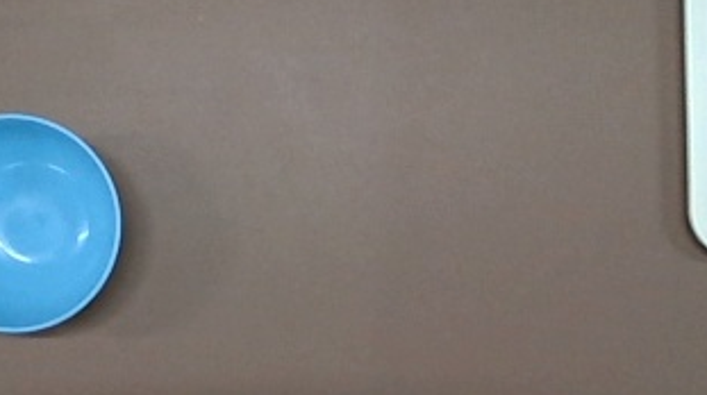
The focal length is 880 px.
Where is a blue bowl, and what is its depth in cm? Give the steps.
Pixel: (10, 221)
Opposite edges: (12, 114), (12, 332)
Size in pixels = 332 − 114 = 218 px
Real size ≈ 13.7 cm
Depth = focal length × real size ÷ size in pixels = 880 × 13.7 ÷ 218 = 55.3 cm
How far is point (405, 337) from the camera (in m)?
0.583
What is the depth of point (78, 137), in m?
0.582
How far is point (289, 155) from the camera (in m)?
0.580
